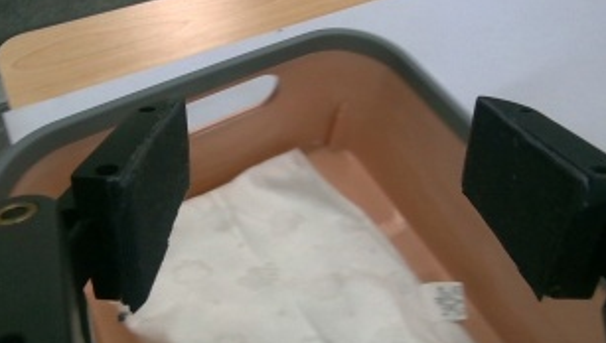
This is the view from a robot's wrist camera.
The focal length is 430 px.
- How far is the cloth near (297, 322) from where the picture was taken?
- 19.5 cm
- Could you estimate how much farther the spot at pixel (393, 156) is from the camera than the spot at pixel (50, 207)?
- 16.8 cm
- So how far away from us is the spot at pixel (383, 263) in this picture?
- 22.3 cm
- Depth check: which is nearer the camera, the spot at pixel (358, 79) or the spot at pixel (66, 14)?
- the spot at pixel (358, 79)
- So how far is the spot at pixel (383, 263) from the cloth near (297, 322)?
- 5.7 cm
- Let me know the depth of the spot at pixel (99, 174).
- 7.6 cm
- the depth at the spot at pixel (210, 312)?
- 18.2 cm
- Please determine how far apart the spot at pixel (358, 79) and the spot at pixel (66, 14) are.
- 127.4 cm
